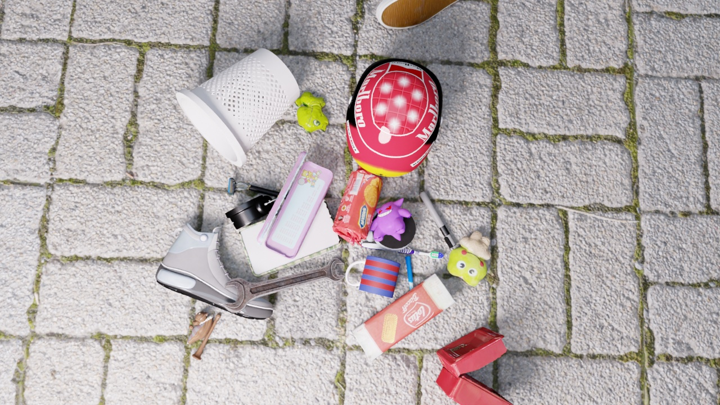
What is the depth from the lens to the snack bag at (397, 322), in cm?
110.7
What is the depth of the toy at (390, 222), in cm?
109.4
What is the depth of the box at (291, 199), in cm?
107.0
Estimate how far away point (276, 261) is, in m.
1.102
